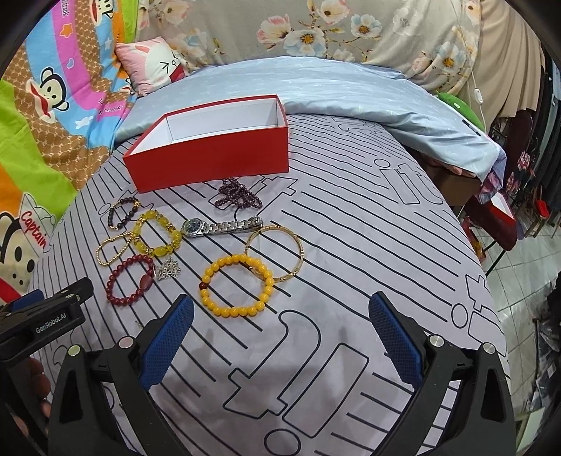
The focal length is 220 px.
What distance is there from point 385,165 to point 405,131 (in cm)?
24.8

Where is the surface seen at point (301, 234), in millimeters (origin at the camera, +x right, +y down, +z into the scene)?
(19, -2, 216)

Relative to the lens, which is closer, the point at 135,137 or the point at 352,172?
the point at 352,172

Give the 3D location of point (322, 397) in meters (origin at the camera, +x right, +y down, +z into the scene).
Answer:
(0.028, 0.114, 0.120)

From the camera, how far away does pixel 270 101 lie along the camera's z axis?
353 millimetres

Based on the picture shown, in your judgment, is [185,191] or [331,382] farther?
[185,191]

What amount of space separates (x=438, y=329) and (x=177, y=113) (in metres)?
0.512

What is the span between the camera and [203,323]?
0.161 meters

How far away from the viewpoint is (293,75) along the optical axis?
2.115ft

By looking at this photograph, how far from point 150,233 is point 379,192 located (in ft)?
0.932

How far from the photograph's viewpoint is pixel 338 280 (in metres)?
0.181

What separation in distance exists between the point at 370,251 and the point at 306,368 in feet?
0.400

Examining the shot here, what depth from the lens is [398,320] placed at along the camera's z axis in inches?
3.17

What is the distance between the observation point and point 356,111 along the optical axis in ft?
1.338

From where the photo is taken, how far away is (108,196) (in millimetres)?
279

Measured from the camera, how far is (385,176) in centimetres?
27.2
